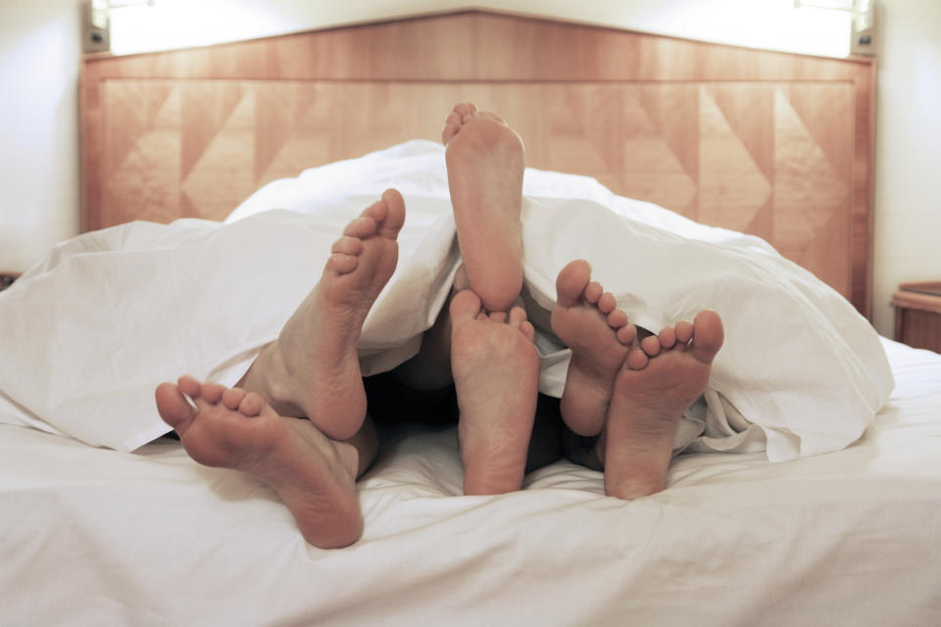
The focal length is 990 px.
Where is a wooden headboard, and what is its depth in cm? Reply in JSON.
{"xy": [533, 81], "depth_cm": 213.8}
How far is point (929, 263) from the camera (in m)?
2.195
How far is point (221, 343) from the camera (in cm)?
89.9
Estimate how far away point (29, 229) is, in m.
2.206
